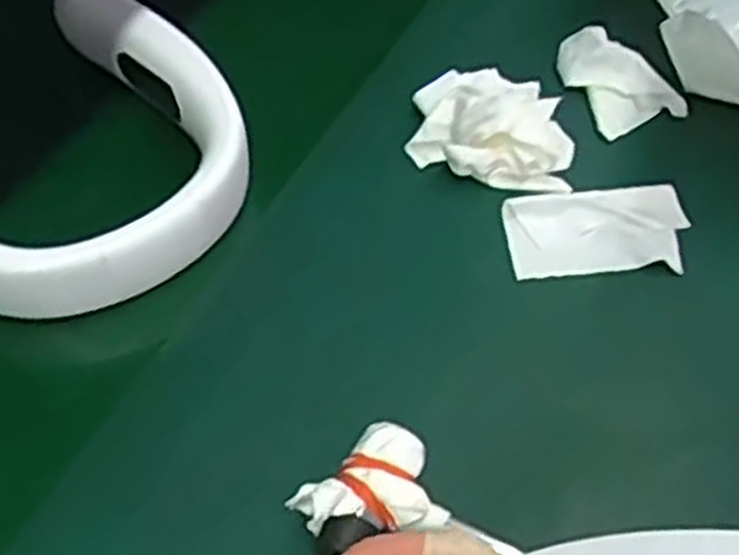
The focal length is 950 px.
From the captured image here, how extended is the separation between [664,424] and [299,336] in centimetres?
18.1

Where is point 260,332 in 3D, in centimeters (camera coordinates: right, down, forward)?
(-5.1, 2.6, 45.3)

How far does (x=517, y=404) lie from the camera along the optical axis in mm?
450

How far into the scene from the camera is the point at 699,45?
49.4 cm

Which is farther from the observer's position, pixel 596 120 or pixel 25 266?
pixel 596 120

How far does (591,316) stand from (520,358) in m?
0.043

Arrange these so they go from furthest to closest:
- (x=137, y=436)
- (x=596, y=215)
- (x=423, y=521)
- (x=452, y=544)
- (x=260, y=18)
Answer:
(x=260, y=18), (x=596, y=215), (x=137, y=436), (x=423, y=521), (x=452, y=544)

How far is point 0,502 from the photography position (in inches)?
16.91

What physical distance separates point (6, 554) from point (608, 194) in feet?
1.125

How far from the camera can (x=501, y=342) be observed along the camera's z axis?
1.513ft

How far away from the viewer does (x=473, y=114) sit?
529mm

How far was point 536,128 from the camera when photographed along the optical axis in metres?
0.527

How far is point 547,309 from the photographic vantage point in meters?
0.466

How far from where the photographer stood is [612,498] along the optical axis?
42.4 centimetres

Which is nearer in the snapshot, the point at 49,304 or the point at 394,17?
the point at 49,304

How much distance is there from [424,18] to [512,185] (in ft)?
0.512

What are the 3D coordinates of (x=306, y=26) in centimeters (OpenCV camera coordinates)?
(-4.2, -17.0, 65.1)

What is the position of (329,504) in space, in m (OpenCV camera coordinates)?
(-0.016, 0.090, 0.375)

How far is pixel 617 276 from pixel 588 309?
0.025 m

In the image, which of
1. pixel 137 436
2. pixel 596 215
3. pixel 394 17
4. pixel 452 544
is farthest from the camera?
pixel 394 17

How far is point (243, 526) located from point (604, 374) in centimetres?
18.5

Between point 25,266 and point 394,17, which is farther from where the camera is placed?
point 394,17

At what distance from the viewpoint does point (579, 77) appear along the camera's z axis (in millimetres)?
575
